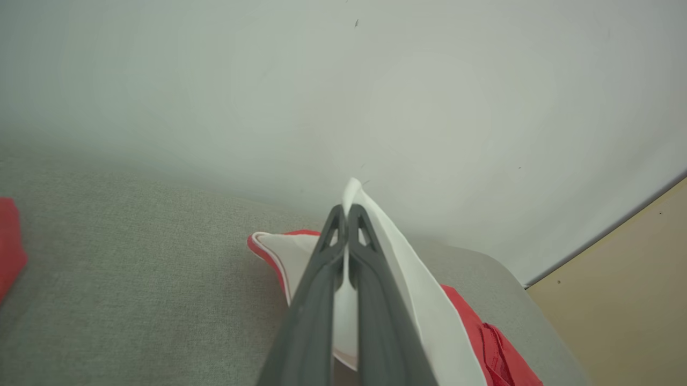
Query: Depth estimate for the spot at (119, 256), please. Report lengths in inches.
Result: 7.9 inches
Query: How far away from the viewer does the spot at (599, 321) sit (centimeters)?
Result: 105.2 centimeters
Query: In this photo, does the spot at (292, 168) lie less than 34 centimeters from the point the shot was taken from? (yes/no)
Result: No
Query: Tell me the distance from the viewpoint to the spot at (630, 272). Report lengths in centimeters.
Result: 101.2 centimeters
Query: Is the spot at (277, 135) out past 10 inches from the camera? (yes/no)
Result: Yes
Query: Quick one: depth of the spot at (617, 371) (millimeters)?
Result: 964 millimeters
